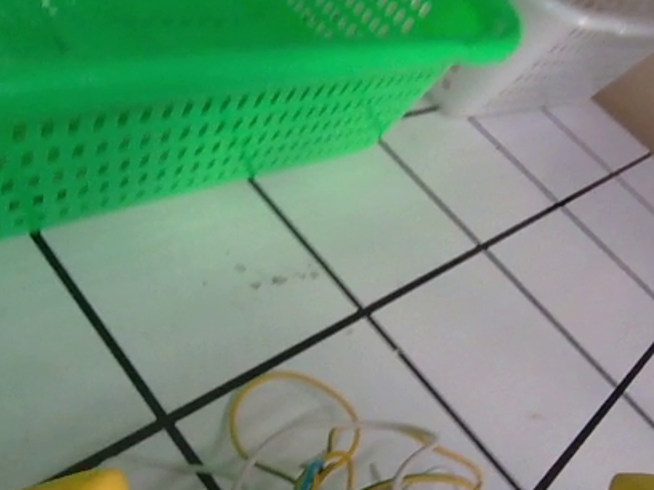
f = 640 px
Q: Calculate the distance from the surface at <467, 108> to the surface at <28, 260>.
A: The direct distance between the surface at <467, 108> and the surface at <28, 260> works out to 0.288 meters.
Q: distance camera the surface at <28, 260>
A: The range from the camera to the surface at <28, 260> is 0.221 meters.
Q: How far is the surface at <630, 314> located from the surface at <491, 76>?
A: The surface at <630, 314> and the surface at <491, 76> are 0.163 meters apart.
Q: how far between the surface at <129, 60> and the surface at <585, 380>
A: The 3D distance between the surface at <129, 60> and the surface at <585, 380> comes to 0.252 meters.
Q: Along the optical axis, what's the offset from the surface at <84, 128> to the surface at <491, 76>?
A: The depth of the surface at <491, 76> exceeds that of the surface at <84, 128> by 0.202 meters.
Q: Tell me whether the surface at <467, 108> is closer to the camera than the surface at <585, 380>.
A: no
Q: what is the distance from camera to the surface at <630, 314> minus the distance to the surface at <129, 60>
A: The surface at <630, 314> is farther from the camera than the surface at <129, 60> by 0.204 meters.
